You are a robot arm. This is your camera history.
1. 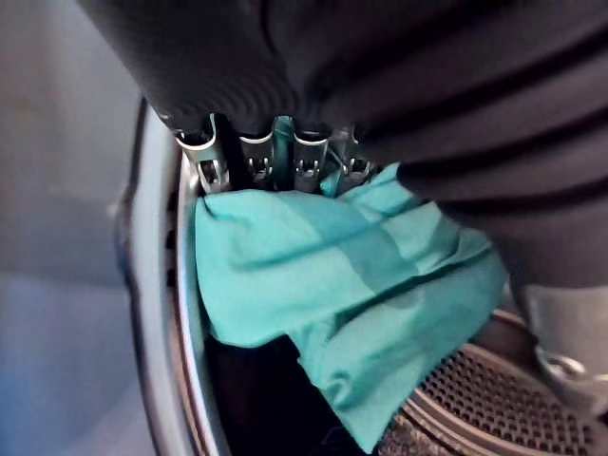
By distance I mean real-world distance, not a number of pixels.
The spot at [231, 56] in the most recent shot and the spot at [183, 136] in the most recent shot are 1.3 in apart.
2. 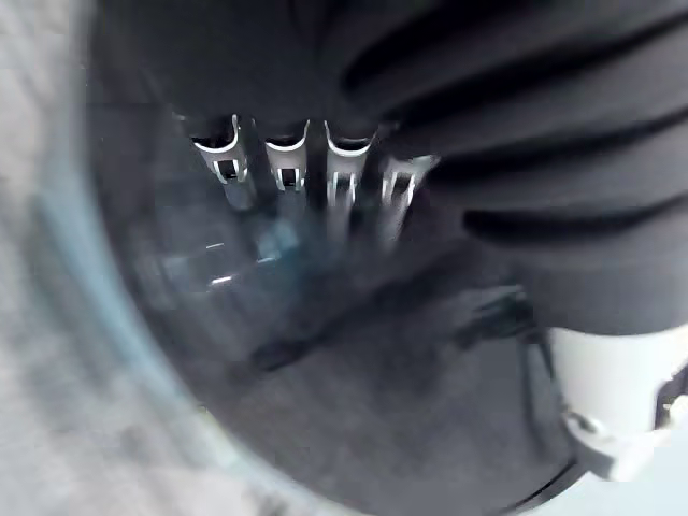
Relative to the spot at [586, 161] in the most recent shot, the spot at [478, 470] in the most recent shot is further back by 6.5 in.
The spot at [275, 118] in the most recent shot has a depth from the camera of 3.7 in.
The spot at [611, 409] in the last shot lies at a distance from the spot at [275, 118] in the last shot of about 5.6 in.
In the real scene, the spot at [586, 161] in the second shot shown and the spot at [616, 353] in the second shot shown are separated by 2.5 in, point to point.
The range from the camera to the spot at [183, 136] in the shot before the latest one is 3.4 in.
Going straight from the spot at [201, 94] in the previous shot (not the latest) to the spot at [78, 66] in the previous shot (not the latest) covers 2.2 in.
